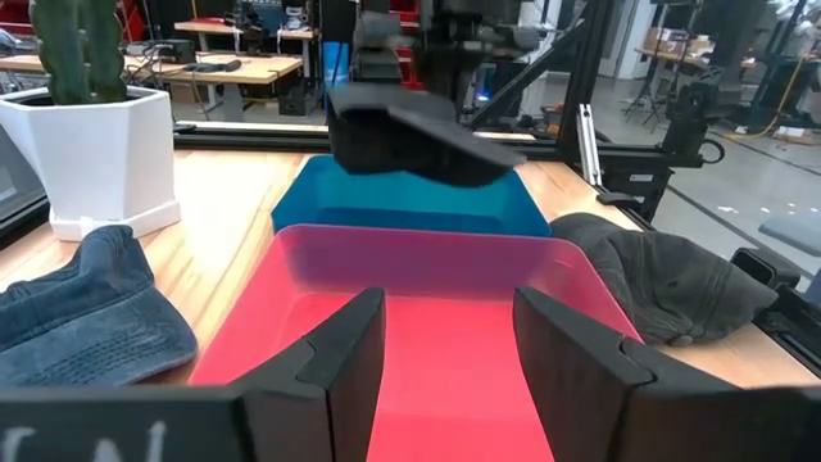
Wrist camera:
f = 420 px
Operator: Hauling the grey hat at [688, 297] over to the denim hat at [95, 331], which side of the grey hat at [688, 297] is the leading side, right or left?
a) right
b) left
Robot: b)
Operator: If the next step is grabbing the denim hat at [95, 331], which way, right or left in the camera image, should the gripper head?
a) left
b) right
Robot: a)
